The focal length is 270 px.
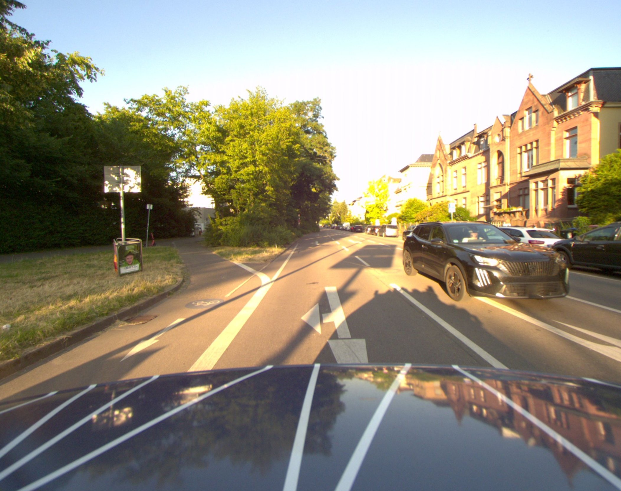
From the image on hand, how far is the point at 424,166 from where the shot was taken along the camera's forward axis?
177 ft

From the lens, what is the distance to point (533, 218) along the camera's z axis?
21663mm

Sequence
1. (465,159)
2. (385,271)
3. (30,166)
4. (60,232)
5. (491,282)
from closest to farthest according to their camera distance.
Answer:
(491,282) < (385,271) < (30,166) < (60,232) < (465,159)

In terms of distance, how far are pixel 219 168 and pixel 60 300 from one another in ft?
46.0

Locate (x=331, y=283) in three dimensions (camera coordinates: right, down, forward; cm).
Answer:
(62, 106, 765)

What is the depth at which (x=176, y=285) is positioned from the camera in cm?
752

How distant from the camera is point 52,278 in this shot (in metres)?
8.19

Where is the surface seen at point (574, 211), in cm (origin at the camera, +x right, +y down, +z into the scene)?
(1975, -254, 1929)

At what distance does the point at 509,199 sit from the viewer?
26611 millimetres

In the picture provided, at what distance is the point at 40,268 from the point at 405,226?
40.8m

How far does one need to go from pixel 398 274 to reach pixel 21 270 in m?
12.6

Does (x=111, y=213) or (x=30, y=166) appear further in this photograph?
(x=111, y=213)

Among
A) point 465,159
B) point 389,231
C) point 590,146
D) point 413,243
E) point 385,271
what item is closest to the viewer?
point 413,243

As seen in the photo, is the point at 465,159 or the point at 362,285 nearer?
the point at 362,285

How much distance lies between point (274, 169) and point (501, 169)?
84.3ft

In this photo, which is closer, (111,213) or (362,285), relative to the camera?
(362,285)

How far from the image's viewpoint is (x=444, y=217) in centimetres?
3166

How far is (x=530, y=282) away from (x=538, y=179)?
23.2 metres

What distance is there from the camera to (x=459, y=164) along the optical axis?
36.4 metres

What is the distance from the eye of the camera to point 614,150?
18.6 meters

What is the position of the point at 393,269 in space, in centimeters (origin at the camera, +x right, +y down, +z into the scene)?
(296, 84, 946)

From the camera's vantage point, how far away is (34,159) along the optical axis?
16.4 meters

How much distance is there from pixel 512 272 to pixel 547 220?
22.0 meters
